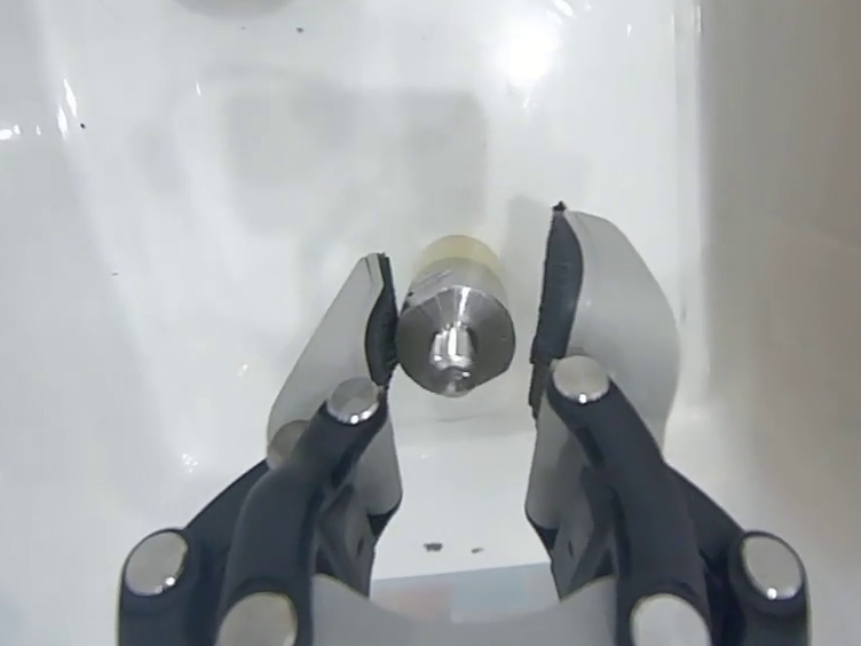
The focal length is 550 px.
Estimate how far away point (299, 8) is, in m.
0.135
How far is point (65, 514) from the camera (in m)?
0.175
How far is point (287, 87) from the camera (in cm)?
14.1
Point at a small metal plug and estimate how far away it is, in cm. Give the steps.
Pixel: (451, 338)
Opposite edges: (400, 316), (510, 316)
Span in pixels = 510 − 400 = 110 px
Real span ≈ 2.2 cm
Depth = focal length × real span ÷ span in pixels = 550 × 2.2 ÷ 110 = 11.0 cm
